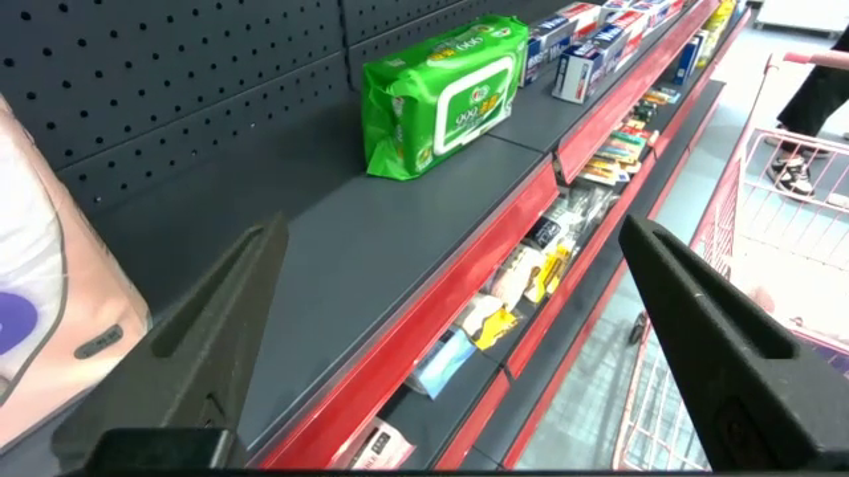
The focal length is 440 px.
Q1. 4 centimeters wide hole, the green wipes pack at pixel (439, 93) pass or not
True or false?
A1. false

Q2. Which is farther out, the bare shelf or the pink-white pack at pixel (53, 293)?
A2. the bare shelf

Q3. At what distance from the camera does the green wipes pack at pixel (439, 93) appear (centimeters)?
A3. 38.9 centimeters

